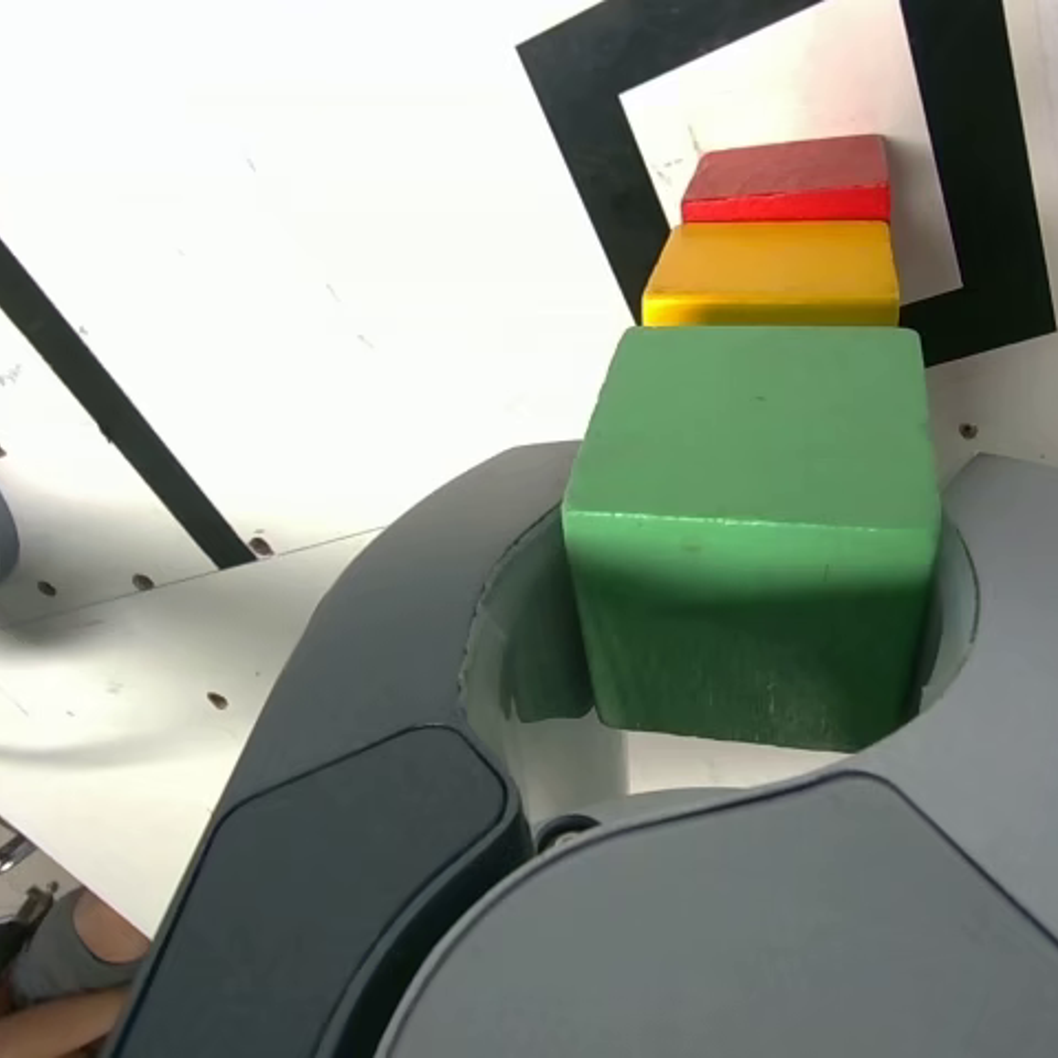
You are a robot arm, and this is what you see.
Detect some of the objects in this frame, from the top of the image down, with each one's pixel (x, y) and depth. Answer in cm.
1. red block: [840, 177], 16.6 cm
2. yellow block: [829, 272], 14.1 cm

